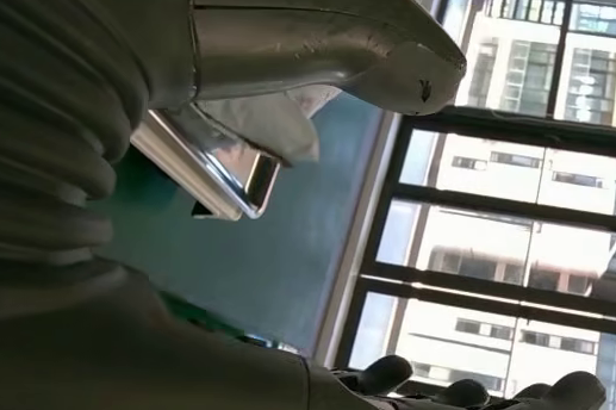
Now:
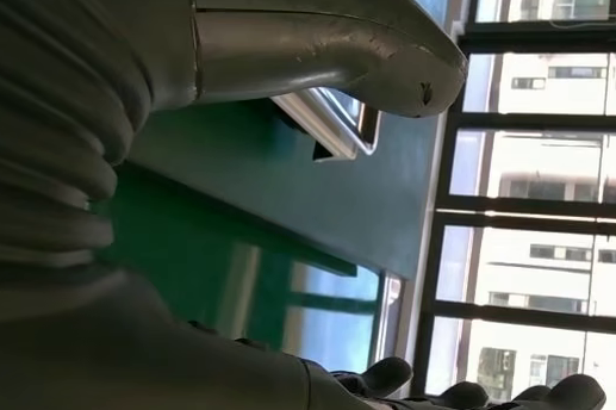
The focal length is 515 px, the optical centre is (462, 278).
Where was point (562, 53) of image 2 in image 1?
[503, 141]
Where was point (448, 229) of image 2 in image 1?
[371, 296]
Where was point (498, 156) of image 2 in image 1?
[431, 230]
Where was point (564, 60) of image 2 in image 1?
[504, 147]
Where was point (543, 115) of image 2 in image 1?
[479, 196]
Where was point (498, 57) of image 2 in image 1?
[441, 136]
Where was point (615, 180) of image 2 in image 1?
[544, 265]
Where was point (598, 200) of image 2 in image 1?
[524, 284]
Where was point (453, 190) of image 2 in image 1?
[380, 257]
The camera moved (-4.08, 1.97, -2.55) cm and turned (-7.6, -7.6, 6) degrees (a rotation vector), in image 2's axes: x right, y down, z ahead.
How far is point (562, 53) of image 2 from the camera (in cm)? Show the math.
In image 1: (503, 141)
Lens distortion: small
Without the rotation = (503, 141) rotated by (7.6, 7.6, -6) degrees = (557, 54)
Disparity in x = 557 − 562 = -5 px, too small to triangulate
Depth ≈ 304.2 cm
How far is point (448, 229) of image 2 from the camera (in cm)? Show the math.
In image 1: (371, 296)
Lens distortion: small
Without the rotation = (371, 296) rotated by (7.6, 7.6, -6) degrees = (439, 234)
Disparity in x = 439 − 448 = -9 px, too small to triangulate
Depth ≈ 297.3 cm
